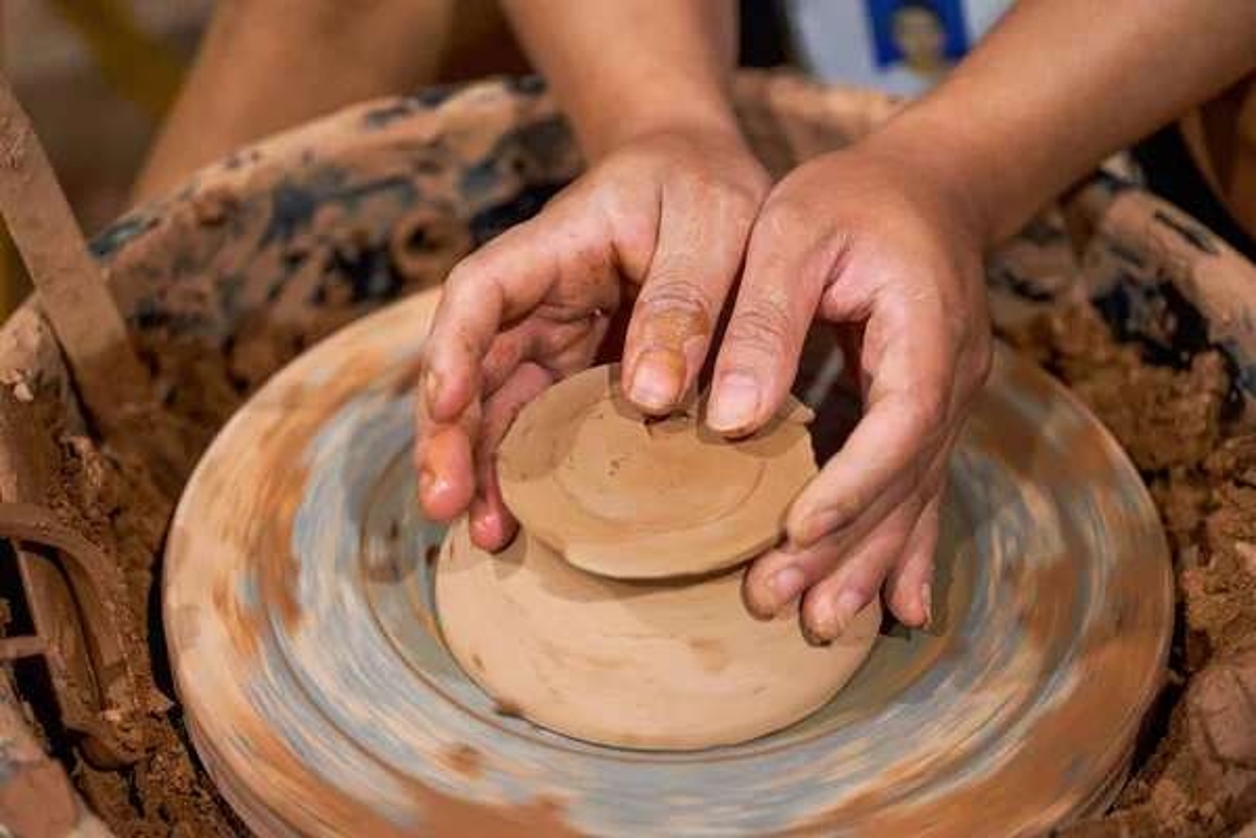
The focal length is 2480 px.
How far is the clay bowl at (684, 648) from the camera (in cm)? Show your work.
Edge pixels: (434, 584), (866, 660)
Real size ≈ 12.7 cm
Size in the image = sqrt((866 - 434)^2 + (660 - 584)^2) = 439 px
Depth = focal length * real size / size in the image = 2480 * 12.7 / 439 = 71.7 cm
